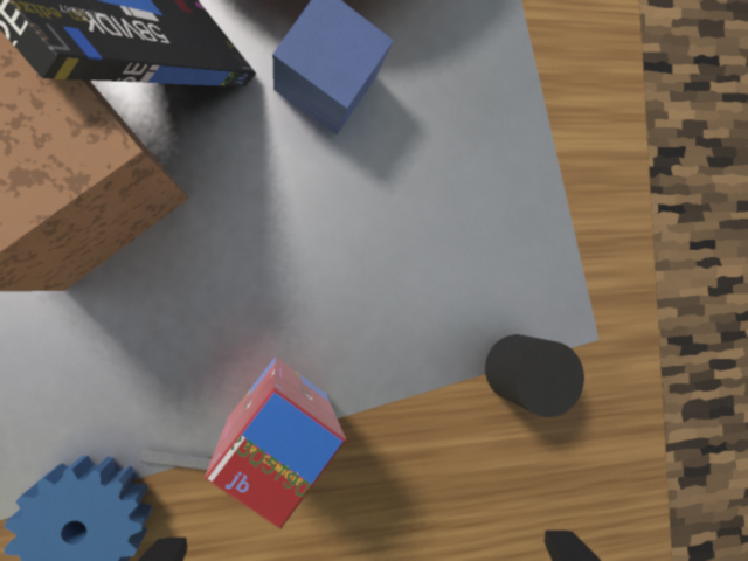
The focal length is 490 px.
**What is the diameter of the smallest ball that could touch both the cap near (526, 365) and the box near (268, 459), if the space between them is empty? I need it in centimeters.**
7

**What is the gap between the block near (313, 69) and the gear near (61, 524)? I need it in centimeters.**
16

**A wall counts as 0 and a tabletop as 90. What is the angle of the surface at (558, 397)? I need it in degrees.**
90

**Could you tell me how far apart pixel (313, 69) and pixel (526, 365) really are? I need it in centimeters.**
14

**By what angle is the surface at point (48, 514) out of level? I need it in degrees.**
0

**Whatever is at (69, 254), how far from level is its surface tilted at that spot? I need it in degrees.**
90

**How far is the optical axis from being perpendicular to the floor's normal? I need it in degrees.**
79

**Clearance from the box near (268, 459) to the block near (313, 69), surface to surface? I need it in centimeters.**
10

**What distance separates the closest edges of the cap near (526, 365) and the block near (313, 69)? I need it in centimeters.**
12

